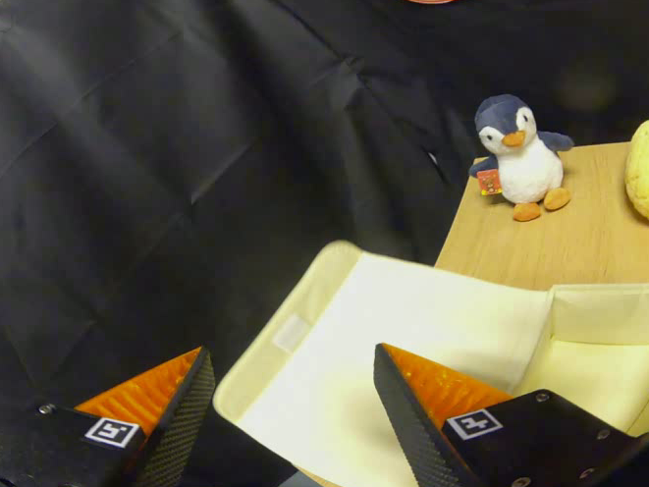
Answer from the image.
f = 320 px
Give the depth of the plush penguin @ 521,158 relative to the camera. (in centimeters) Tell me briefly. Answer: Maybe 43.3 centimeters.
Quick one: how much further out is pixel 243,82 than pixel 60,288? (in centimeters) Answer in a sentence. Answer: It's 20.8 centimeters deeper.
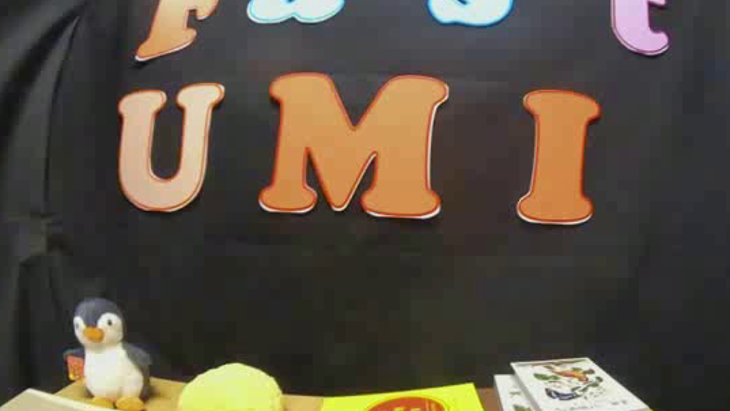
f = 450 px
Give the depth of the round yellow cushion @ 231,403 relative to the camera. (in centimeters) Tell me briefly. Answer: Maybe 56.0 centimeters.
